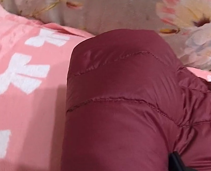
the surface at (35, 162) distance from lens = 5.3 inches
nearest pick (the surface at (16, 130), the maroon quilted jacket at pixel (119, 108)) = The maroon quilted jacket at pixel (119, 108)
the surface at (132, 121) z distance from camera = 3.5 inches
